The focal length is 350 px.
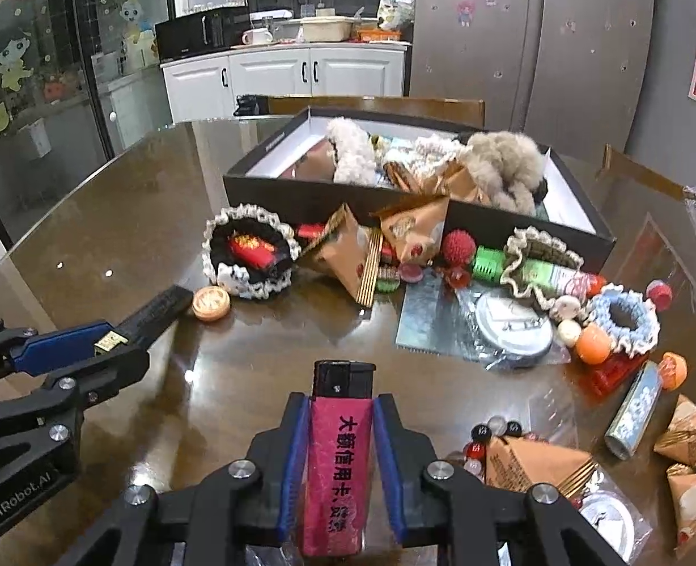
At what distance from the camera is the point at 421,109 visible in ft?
1.869

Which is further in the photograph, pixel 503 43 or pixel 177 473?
pixel 503 43

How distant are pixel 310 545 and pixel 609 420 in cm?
17.6

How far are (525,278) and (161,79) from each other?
234.9cm

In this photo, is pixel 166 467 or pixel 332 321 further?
pixel 332 321

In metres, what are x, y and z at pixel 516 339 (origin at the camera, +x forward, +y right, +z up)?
(0.184, 0.098, -0.031)

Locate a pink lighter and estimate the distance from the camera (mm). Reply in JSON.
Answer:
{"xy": [336, 463], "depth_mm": 105}

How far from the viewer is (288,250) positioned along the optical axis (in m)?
0.235

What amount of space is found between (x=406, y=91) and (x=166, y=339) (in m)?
1.639

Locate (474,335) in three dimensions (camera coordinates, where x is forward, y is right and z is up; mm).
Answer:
(194, 74, -30)

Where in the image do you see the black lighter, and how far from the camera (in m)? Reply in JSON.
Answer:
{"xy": [158, 310], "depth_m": 0.173}

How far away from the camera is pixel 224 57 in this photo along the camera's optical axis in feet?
4.749

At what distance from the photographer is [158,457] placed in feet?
0.457

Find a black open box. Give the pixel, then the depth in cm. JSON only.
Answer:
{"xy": [421, 207], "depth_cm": 21.4}

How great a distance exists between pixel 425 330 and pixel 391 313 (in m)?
0.024

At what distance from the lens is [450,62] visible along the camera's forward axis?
100.6 centimetres

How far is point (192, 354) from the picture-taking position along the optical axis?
0.611ft

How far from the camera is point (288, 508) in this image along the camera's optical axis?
0.066 m

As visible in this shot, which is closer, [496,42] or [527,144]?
[527,144]

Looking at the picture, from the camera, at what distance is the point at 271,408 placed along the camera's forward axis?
164 mm
